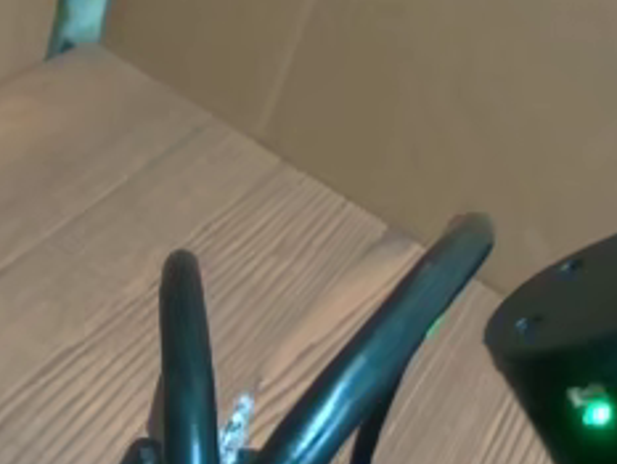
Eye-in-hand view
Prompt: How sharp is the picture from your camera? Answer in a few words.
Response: Soft and somewhat blurry.

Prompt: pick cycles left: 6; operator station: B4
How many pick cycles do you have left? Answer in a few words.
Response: 6 pick cycles

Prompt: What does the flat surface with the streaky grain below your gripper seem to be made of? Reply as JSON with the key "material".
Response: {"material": "wood or wood-look laminate"}

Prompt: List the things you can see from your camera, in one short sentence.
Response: I can see two black curved fingers, a dark rounded part with a glowing green light, a brown wood-grain surface and a plain tan panel behind it.

Prompt: Find the distance between the small green light located at (589, 412) and the camera.
Response: 167 millimetres.

